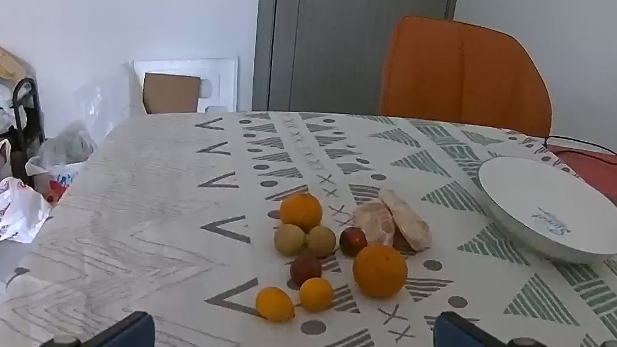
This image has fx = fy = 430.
Prompt: Would the horizontal pixel coordinate of the centre be larger than that of the white plate at column 549, row 208?
[1] no
[2] yes
Response: [1] no

Prompt: Would cropping away the right half of this picture keep the part of the white plate at column 549, row 208 in view?
[1] yes
[2] no
Response: [2] no

